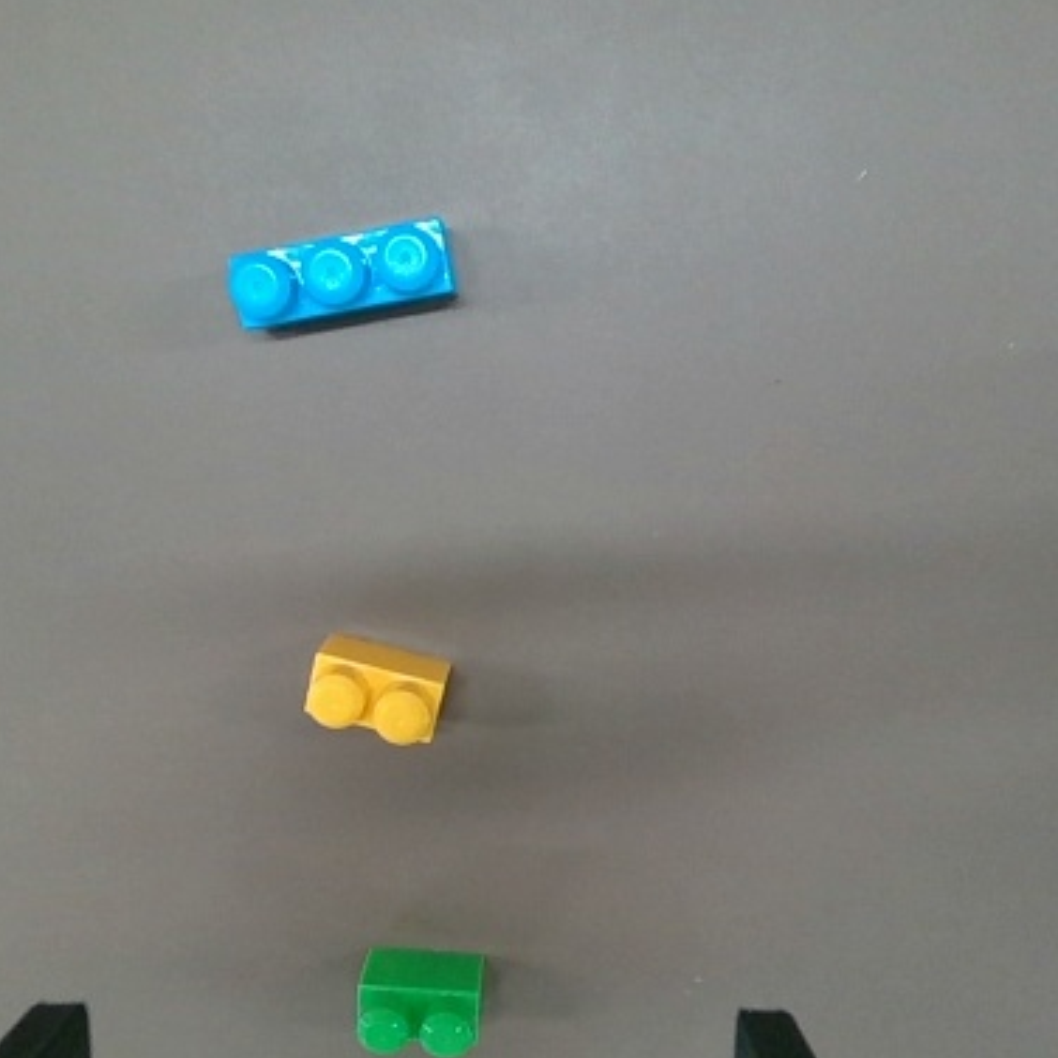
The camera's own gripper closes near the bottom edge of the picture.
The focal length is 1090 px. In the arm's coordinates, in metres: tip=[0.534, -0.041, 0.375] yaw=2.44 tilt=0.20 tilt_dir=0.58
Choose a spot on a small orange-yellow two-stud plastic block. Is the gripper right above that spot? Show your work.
Small orange-yellow two-stud plastic block: pixel (386, 690)
Spot straight below the gripper: (509, 532)
Error right in the image: about -0.057 m
Error up in the image: about -0.066 m
Image right, in the arm's axes = (cos(yaw), sin(yaw)) = (cos(2.44), sin(2.44)) = (-0.764, 0.645)
Image up, in the arm's axes = (-sin(yaw), cos(yaw)) = (-0.645, -0.764)
Move = error right * image right + error up * image up = -0.057 * (-0.764, 0.645) + (-0.066) * (-0.645, -0.764) = (0.086, 0.014) m
Goal = tip + move = (0.534, -0.041) + (0.086, 0.014) = (0.620, -0.027) m
Length of the move = sqrt(0.086^2 + 0.014^2) = 0.087 m
Lined up (within 0.02 m)? 0.087 >= 0.02, so no
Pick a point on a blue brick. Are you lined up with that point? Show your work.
Blue brick: pixel (400, 263)
Spot straight below the gripper: (509, 532)
Error right in the image: about -0.041 m
Error up in the image: about 0.123 m
Image right, in the arm's axes = (cos(yaw), sin(yaw)) = (cos(2.44), sin(2.44)) = (-0.764, 0.645)
Image up, in the arm's axes = (-sin(yaw), cos(yaw)) = (-0.645, -0.764)
Move = error right * image right + error up * image up = -0.041 * (-0.764, 0.645) + 0.123 * (-0.645, -0.764) = (-0.048, -0.120) m
Goal = tip + move = (0.534, -0.041) + (-0.048, -0.120) = (0.486, -0.161) m
Length of the move = sqrt((-0.048)^2 + (-0.120)^2) = 0.129 m
Lined up (within 0.02 m)? 0.129 >= 0.02, so no
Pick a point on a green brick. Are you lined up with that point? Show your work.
Green brick: pixel (417, 994)
Spot straight below the gripper: (509, 532)
Error right in the image: about -0.049 m
Error up in the image: about -0.234 m
Image right, in the arm's axes = (cos(yaw), sin(yaw)) = (cos(2.44), sin(2.44)) = (-0.764, 0.645)
Image up, in the arm's axes = (-sin(yaw), cos(yaw)) = (-0.645, -0.764)
Move = error right * image right + error up * image up = -0.049 * (-0.764, 0.645) + (-0.234) * (-0.645, -0.764) = (0.188, 0.147) m
Goal = tip + move = (0.534, -0.041) + (0.188, 0.147) = (0.722, 0.106) m
Length of the move = sqrt(0.188^2 + 0.147^2) = 0.239 m
Lined up (within 0.02 m)? 0.239 >= 0.02, so no
